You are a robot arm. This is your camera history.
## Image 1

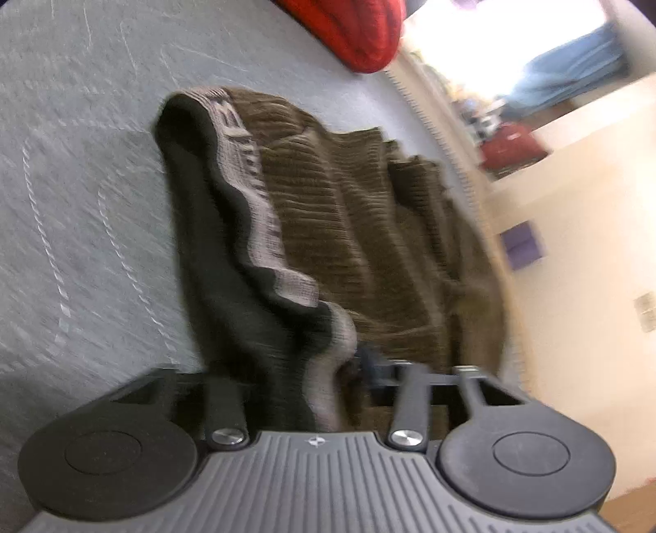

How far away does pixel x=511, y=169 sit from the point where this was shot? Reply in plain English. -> From where the picture was taken, pixel x=511, y=169 is about 132.0 centimetres away.
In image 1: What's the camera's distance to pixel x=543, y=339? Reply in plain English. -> The distance between the lens and pixel x=543, y=339 is 113.7 centimetres.
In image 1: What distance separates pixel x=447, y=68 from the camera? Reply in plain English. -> From the lens, pixel x=447, y=68 is about 117.3 centimetres away.
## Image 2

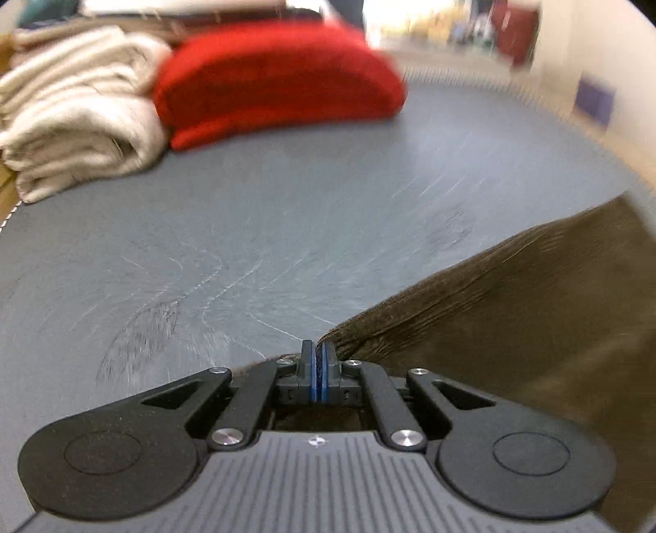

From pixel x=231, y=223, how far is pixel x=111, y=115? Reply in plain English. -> Pixel x=231, y=223 and pixel x=111, y=115 sit about 45.7 centimetres from each other.
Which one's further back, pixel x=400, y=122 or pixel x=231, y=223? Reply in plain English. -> Comparing pixel x=231, y=223 and pixel x=400, y=122, the more distant object is pixel x=400, y=122.
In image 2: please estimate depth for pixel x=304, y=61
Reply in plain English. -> Relative to the camera, pixel x=304, y=61 sits at a depth of 55.6 centimetres.
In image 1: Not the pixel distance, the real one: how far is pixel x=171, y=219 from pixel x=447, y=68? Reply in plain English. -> A string stretched from pixel x=171, y=219 to pixel x=447, y=68 would measure 161.9 centimetres.
